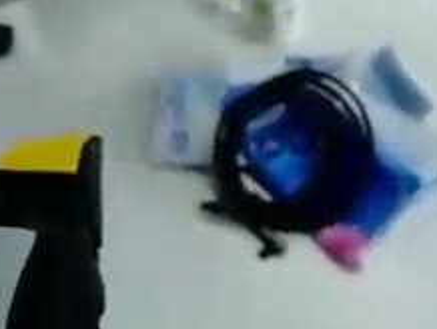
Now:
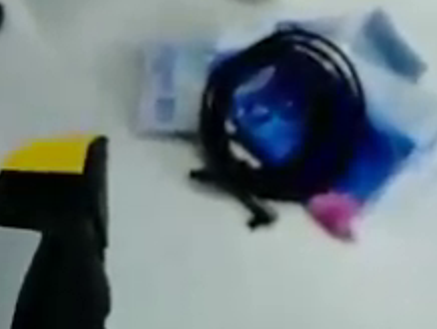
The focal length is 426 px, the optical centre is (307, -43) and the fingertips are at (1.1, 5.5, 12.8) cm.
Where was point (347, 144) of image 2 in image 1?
[355, 179]
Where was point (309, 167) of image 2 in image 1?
[319, 200]
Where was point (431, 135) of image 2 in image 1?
out of view
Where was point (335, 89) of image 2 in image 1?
[345, 127]
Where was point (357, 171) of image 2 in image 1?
[365, 205]
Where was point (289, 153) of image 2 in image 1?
[300, 187]
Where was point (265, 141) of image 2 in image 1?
[276, 175]
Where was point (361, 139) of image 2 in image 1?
[369, 175]
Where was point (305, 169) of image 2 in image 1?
[315, 202]
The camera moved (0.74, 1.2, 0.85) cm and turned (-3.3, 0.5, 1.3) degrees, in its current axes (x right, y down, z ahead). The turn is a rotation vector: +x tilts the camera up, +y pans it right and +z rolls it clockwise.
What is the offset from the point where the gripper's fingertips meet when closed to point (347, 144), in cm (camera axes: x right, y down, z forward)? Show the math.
Match in image 1: (355, 179)
Lens distortion: too large to triangulate
Depth ~ 23.2 cm
Right of the camera ~ 2.4 cm
Down from the camera ~ 11.0 cm
Offset = (right, down, depth) - fingertips = (2.4, 11.0, 23.2) - (1.1, 5.5, 12.8) = (1.3, 5.5, 10.4) cm
Is that point where the fingertips would close? no
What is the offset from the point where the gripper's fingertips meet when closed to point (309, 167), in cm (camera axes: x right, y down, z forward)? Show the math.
Match in image 1: (319, 200)
Lens distortion: too large to triangulate
Depth ~ 23.0 cm
Right of the camera ~ 0.2 cm
Down from the camera ~ 12.4 cm
Offset = (right, down, depth) - fingertips = (0.2, 12.4, 23.0) - (1.1, 5.5, 12.8) = (-0.9, 6.9, 10.2) cm
Is that point where the fingertips would close? no
